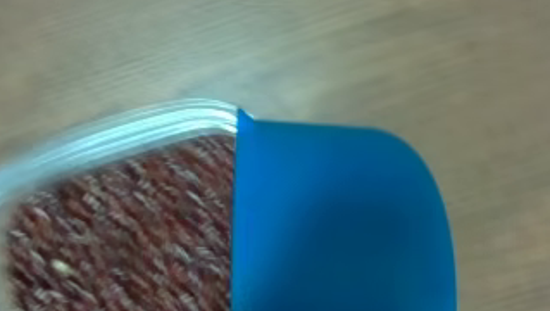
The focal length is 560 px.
- Which is the far one, pixel (119, 303) or pixel (204, 21)?
- pixel (204, 21)
- Give the depth of pixel (180, 242) relative to the camera. A rough figure will do.
- 0.26 metres
- If you measured from the camera, how much farther would pixel (293, 6) be than pixel (306, 291)? A rough figure will do.
- 0.21 metres
